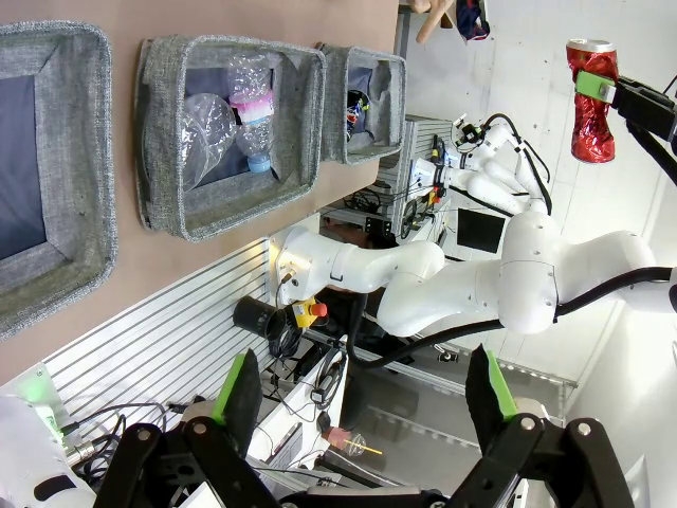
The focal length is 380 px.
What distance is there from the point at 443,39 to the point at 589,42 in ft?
11.327

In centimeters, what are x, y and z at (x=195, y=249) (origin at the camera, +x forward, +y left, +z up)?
(51.2, 20.9, 1.5)

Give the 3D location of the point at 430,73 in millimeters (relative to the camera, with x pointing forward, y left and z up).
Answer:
(3281, -817, 1761)

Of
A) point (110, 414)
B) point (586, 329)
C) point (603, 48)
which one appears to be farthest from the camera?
point (586, 329)

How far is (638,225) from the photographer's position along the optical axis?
2770mm

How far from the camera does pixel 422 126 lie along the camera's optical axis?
1.959 m

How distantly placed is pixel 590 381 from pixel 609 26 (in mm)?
3415

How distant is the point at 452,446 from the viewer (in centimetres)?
298.6

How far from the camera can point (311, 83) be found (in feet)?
1.768

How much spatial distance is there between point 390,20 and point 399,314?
738mm

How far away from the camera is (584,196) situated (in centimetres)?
296.8

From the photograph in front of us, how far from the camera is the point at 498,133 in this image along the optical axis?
172.9cm

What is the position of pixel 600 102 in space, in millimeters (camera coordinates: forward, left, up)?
(294, -252, 155)

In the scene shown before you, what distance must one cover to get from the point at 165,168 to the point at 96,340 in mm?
363

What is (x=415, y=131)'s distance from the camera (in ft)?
6.144

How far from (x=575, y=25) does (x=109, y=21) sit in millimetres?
3640

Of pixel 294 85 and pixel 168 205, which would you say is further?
pixel 294 85

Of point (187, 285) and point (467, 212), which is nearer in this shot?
point (187, 285)

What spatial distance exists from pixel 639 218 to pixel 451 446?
8.784ft

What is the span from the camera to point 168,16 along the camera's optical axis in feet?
1.112

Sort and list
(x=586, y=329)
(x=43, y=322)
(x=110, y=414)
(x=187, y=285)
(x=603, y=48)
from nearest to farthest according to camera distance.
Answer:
(x=603, y=48)
(x=43, y=322)
(x=110, y=414)
(x=187, y=285)
(x=586, y=329)

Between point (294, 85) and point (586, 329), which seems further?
point (586, 329)

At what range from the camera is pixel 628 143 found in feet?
8.554
